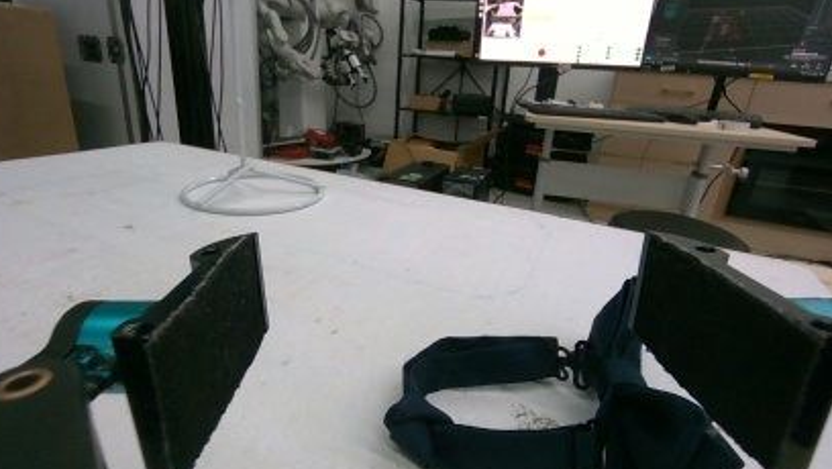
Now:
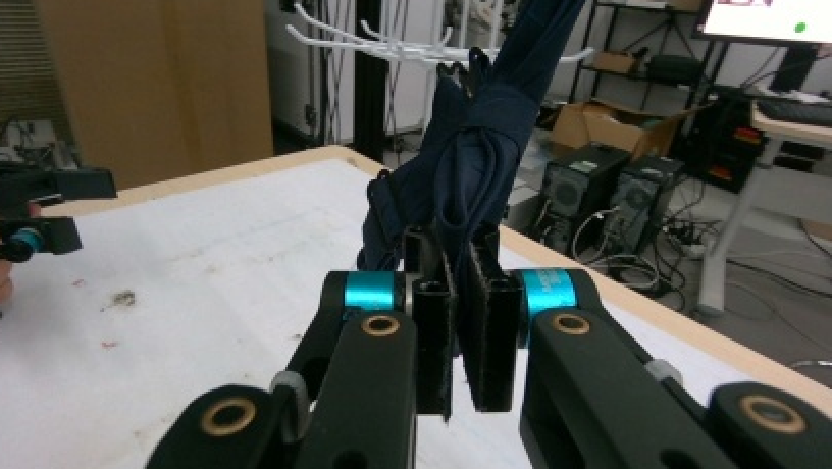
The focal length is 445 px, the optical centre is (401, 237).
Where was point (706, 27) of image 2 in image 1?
[481, 55]
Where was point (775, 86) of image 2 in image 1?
[538, 97]
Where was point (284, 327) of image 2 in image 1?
[113, 224]
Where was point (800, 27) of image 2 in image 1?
[541, 52]
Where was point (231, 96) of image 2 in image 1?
[29, 147]
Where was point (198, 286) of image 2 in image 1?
[3, 212]
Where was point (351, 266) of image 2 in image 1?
[187, 192]
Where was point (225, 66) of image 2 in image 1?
[17, 113]
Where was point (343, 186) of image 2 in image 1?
[170, 153]
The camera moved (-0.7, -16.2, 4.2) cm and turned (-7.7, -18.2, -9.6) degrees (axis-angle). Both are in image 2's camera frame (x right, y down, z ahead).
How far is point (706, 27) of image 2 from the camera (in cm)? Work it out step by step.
In image 1: (481, 55)
Lens distortion: small
With the camera's turn undone = (481, 55) rotated by (7.7, 18.2, 9.6) degrees = (697, -18)
Parallax in y = -18 - 27 = -45 px
Pixels from centre = -18 - 237 = -255 px
Depth = (focal length * move down - pixels from centre * move ahead) / parallax = (445 * (-16.2) - (-255) * 4.2) / (-45) = (-7209 - (-1071)) / (-45) = -6138 / (-45) = 136.4 cm
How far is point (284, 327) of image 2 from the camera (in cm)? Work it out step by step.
In image 1: (113, 224)
Lens distortion: small
With the camera's turn undone = (113, 224) rotated by (7.7, 18.2, 9.6) degrees = (290, 137)
Parallax in y = 137 - 327 = -190 px
Pixels from centre = 137 - 237 = -100 px
Depth = (focal length * move down - pixels from centre * move ahead) / parallax = (445 * (-16.2) - (-100) * 4.2) / (-190) = (-7209 - (-420)) / (-190) = -6789 / (-190) = 35.7 cm
